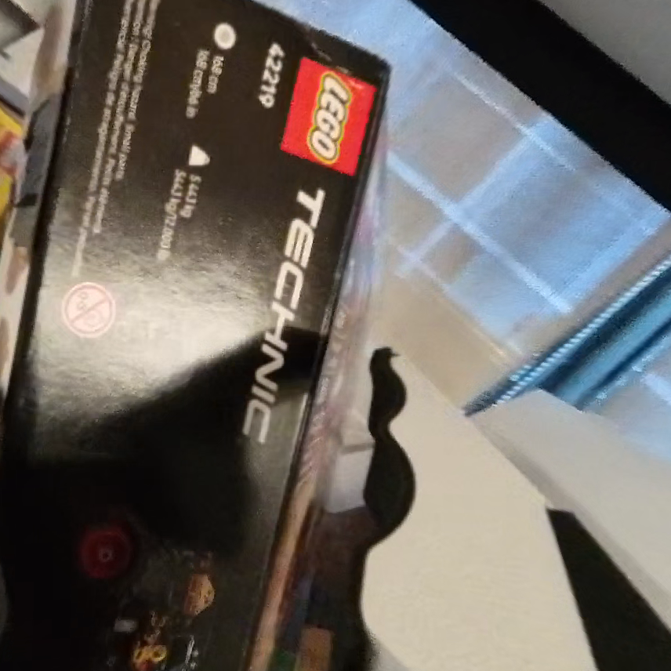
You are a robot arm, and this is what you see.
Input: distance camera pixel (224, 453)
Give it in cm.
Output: Approximately 14.0 cm
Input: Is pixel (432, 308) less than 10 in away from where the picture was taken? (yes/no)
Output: No
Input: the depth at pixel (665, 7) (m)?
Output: Approximately 0.521 m
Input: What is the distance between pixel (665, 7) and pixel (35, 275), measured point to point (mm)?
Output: Approximately 526 mm
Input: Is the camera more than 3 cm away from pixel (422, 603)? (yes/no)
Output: Yes
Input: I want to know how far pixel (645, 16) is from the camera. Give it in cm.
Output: Approximately 54.0 cm
